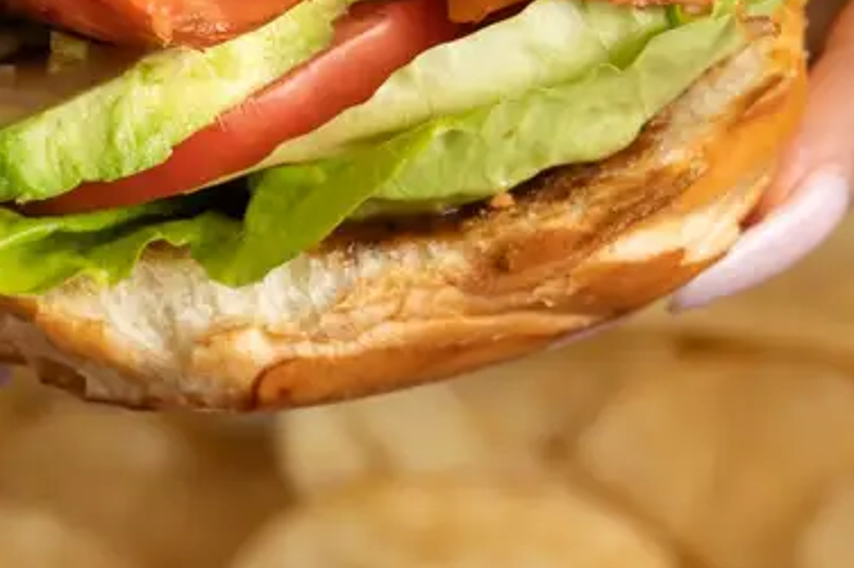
The depth of the avocado slice located at (146, 89) is 27.7 centimeters.
The image puts the bottom bun located at (391, 266) at a depth of 29.2 centimeters.
The avocado slice located at (146, 89) and the tomato slice located at (282, 105) are 1.5 centimeters apart.
distance from pixel (10, 203) to the bottom bun located at (391, 266) is roughly 3.9 centimeters
The 3D distance between pixel (321, 44) and pixel (512, 107) comes to 2.0 centimeters.
